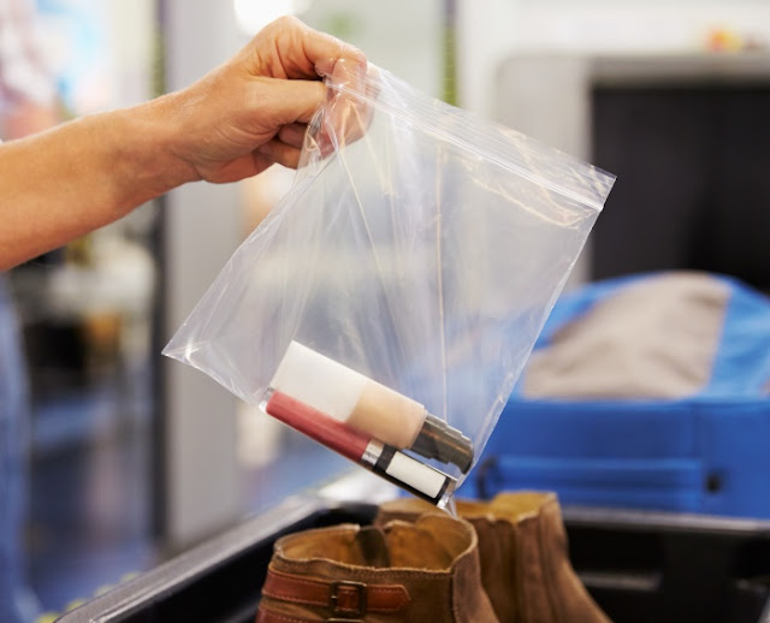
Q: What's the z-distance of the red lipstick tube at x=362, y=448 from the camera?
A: 78.5 cm
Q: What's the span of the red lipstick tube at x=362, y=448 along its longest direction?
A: 10.8 cm
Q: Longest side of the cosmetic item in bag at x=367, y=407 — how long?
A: 11.0 cm
